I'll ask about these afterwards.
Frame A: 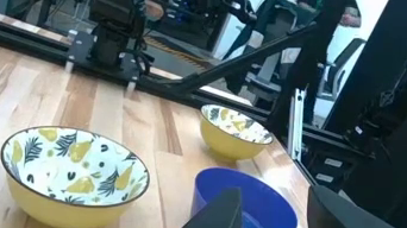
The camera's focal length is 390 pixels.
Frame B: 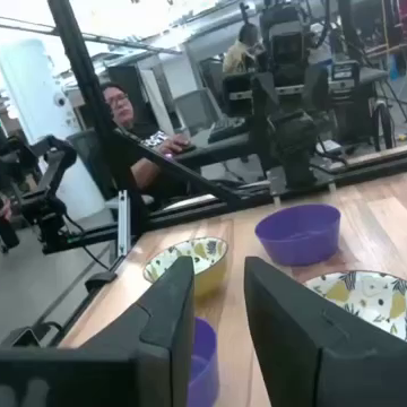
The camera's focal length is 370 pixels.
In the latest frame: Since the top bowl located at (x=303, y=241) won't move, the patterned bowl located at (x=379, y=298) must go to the left in the image to meet it.
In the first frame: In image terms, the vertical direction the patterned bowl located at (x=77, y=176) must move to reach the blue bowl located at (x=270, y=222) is down.
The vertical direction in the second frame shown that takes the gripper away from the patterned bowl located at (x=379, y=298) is up.
